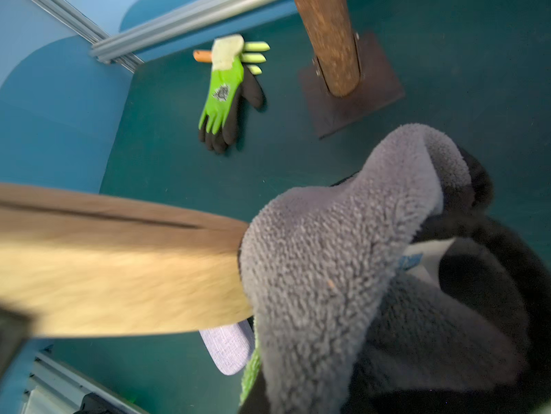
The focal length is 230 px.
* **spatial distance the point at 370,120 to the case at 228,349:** 38 cm
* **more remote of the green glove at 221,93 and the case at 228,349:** The green glove
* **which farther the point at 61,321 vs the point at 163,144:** The point at 163,144
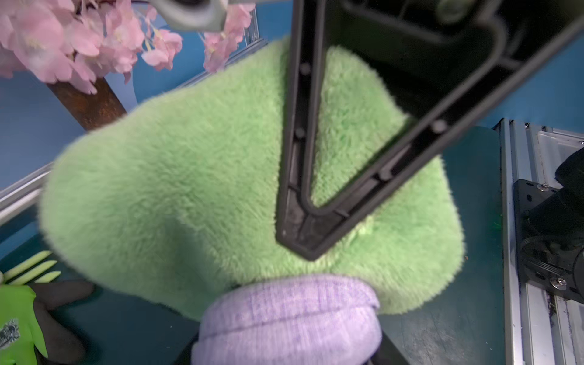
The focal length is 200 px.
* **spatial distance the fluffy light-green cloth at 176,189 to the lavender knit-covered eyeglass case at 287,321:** 5 cm
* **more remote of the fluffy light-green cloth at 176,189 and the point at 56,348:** The point at 56,348
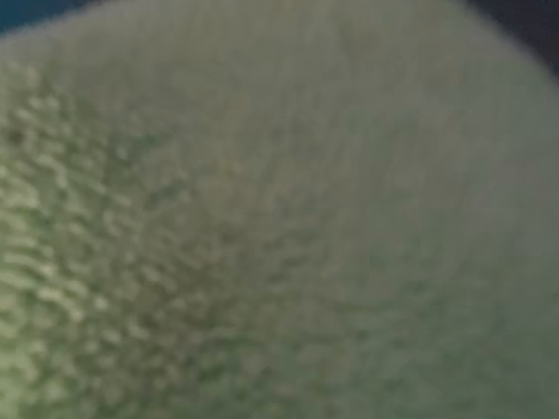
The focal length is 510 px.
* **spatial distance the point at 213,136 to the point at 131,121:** 1 cm
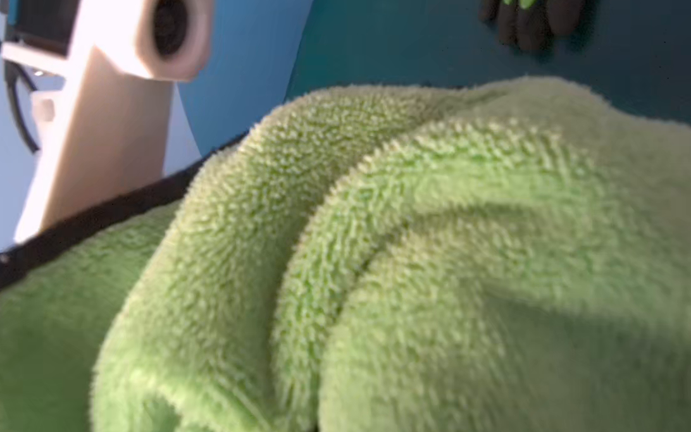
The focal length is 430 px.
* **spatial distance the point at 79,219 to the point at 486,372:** 10 cm
